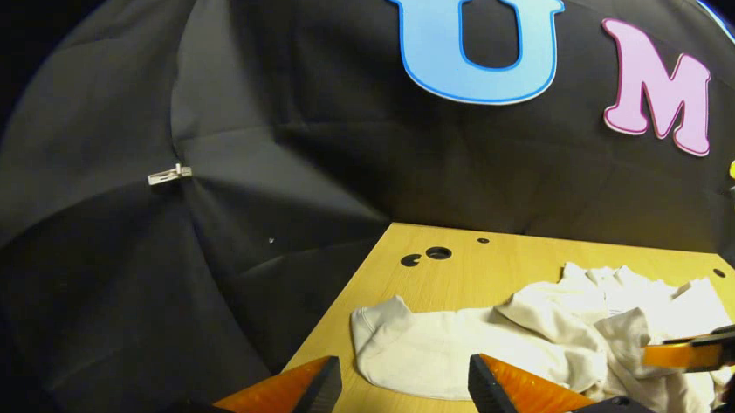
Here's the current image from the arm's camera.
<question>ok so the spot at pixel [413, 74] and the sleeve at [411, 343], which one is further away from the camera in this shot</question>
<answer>spot at pixel [413, 74]</answer>
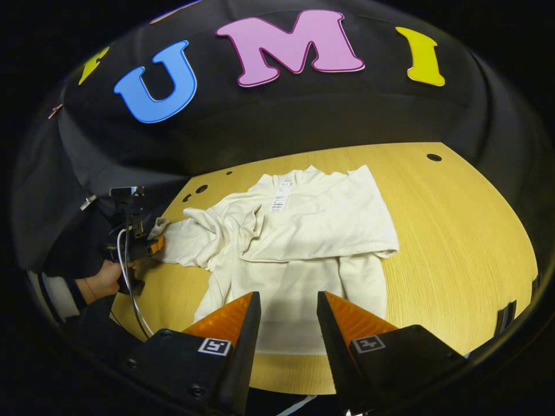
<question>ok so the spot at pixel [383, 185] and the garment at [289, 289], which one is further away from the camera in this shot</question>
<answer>spot at pixel [383, 185]</answer>
